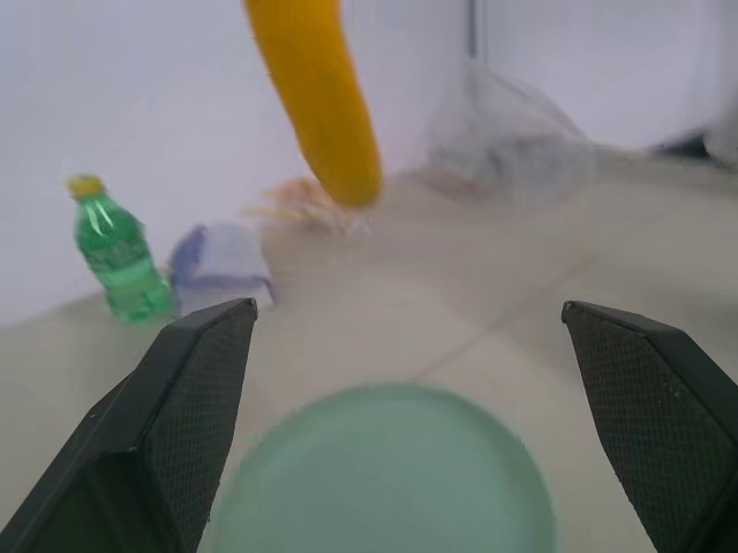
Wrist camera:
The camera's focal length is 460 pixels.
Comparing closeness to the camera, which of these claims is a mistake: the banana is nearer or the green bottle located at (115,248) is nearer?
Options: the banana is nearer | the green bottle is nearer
the green bottle is nearer
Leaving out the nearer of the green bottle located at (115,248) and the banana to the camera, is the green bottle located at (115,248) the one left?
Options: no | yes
yes
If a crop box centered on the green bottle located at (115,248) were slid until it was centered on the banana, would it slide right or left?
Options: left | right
right
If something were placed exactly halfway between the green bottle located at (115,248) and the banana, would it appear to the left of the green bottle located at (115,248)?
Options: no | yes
no
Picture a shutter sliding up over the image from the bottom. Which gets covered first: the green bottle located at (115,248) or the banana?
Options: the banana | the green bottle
the green bottle
